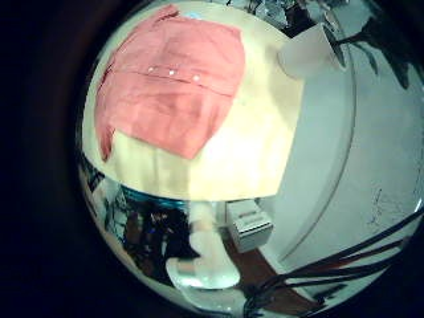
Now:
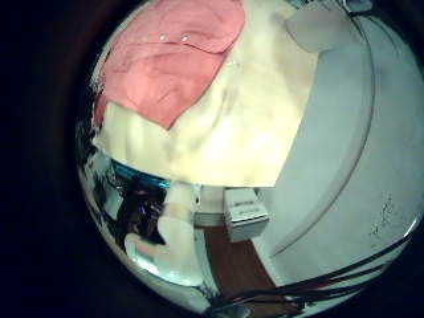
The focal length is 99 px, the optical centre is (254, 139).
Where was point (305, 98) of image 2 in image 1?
[295, 121]
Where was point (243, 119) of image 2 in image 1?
[249, 146]
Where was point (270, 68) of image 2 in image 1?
[268, 102]
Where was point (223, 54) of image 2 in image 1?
[232, 96]
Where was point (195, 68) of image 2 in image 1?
[210, 108]
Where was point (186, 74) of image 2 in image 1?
[203, 114]
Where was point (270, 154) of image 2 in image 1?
[271, 169]
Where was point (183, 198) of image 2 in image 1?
[205, 214]
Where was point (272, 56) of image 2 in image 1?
[268, 92]
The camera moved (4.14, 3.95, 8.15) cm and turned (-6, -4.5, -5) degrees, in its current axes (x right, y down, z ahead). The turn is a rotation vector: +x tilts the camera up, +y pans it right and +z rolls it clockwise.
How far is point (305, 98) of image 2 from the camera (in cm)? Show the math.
In image 1: (295, 121)
Lens distortion: too large to triangulate
Estimated depth ≈ 31.3 cm
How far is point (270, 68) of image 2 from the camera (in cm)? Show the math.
In image 1: (268, 102)
Lens distortion: too large to triangulate
Estimated depth ≈ 24.0 cm
